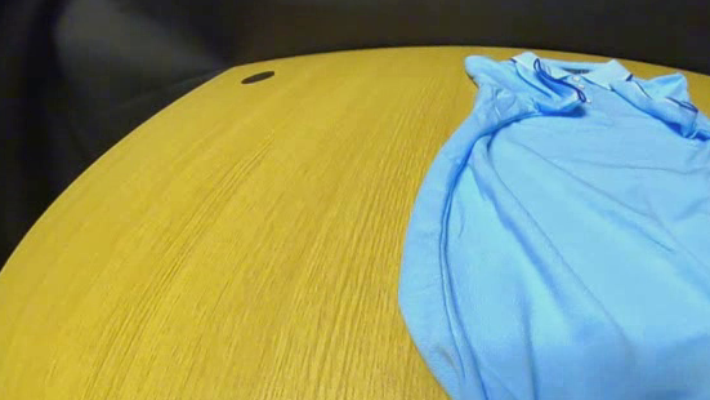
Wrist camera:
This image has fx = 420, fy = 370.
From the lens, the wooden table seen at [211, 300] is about 221 millimetres away.
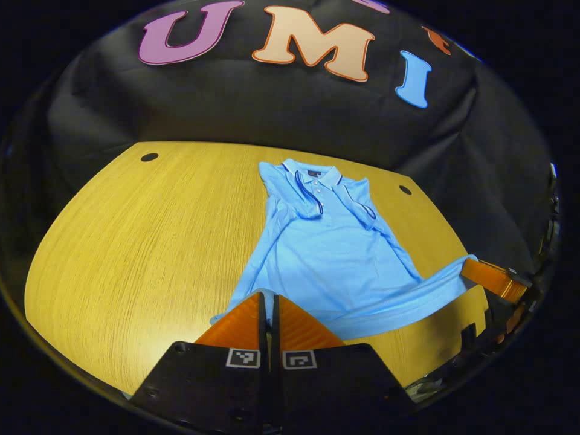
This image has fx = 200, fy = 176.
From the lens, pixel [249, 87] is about 410 millimetres away.
